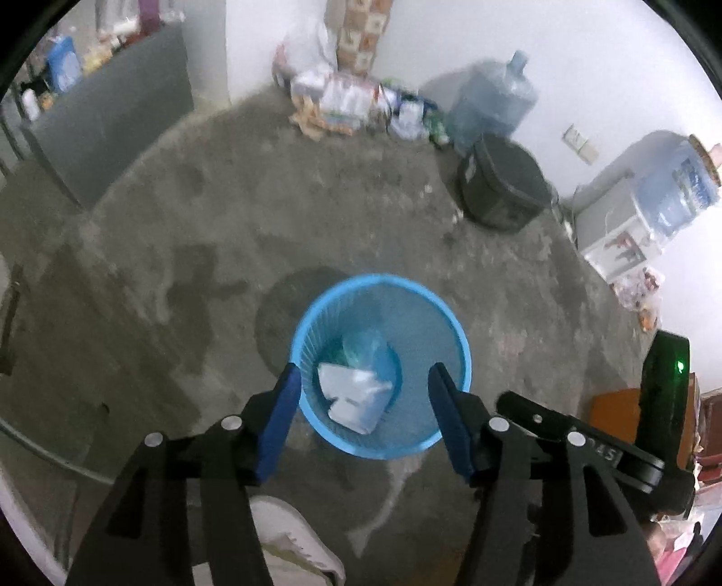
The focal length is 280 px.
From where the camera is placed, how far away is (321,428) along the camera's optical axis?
321 mm

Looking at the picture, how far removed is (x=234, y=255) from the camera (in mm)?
594

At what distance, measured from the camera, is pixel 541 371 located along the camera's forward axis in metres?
0.672

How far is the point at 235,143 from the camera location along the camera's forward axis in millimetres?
707

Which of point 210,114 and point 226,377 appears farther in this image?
point 210,114

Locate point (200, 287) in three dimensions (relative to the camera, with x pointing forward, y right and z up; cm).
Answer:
(55.4, -36.0, 3.4)

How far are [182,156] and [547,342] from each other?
1.275 meters

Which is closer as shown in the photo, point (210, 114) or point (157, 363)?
point (157, 363)

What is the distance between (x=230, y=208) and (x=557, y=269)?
1.070 m

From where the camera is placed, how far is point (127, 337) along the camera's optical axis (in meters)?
0.470

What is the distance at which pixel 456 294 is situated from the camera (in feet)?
2.243

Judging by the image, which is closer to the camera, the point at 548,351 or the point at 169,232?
the point at 169,232

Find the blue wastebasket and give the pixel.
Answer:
(456, 335)

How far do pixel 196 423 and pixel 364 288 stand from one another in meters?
0.438

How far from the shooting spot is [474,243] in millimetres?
755

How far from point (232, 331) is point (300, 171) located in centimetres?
47.4

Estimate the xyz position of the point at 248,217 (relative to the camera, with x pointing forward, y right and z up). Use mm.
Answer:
(633, -278, 210)

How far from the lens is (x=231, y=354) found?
0.525 meters
